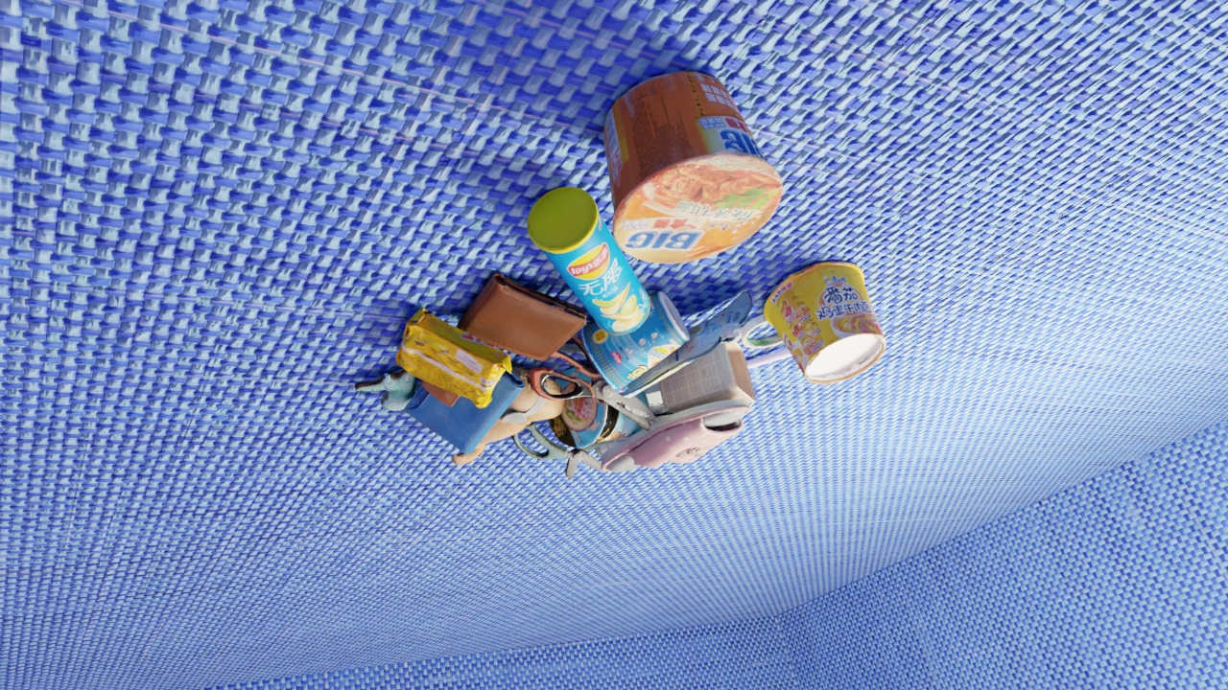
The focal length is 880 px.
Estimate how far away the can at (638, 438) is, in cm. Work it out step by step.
Endpoints: (598, 456), (670, 415)
True size ≈ 13.0 cm
Apparent size = sqrt((670 - 598)^2 + (456 - 415)^2) = 83 px
Distance from the camera = focal length * true size / apparent size = 880 * 13.0 / 83 = 137.8 cm
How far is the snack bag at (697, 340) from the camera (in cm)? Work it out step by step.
Endpoints: (625, 395), (752, 303)
True size ≈ 20.0 cm
Apparent size = sqrt((752 - 625)^2 + (395 - 303)^2) = 157 px
Distance from the camera = focal length * true size / apparent size = 880 * 20.0 / 157 = 112.1 cm
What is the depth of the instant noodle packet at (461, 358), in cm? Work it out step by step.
Endpoints: (410, 318), (510, 372)
True size ≈ 13.1 cm
Apparent size = sqrt((510 - 410)^2 + (372 - 318)^2) = 114 px
Distance from the camera = focal length * true size / apparent size = 880 * 13.1 / 114 = 101.1 cm
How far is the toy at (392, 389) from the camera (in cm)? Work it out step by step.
Endpoints: (355, 388), (415, 388)
True size ≈ 7.7 cm
Apparent size = 415 - 355 = 60 px
Distance from the camera = focal length * true size / apparent size = 880 * 7.7 / 60 = 112.9 cm
